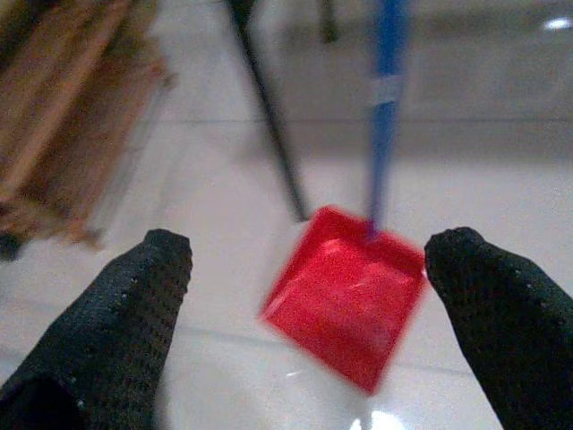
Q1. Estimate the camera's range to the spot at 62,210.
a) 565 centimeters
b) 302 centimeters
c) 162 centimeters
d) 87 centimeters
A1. d) 87 centimeters

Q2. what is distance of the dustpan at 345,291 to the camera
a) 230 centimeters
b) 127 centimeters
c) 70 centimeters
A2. c) 70 centimeters

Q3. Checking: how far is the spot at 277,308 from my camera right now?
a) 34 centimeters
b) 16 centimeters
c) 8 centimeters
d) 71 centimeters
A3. d) 71 centimeters

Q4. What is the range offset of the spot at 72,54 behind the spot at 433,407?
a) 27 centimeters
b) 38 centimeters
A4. a) 27 centimeters

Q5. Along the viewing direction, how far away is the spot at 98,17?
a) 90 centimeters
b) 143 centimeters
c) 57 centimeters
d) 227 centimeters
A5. a) 90 centimeters

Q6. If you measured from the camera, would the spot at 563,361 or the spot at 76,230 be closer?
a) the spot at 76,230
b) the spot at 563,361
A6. b) the spot at 563,361

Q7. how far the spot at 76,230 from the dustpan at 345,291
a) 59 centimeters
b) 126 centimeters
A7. a) 59 centimeters

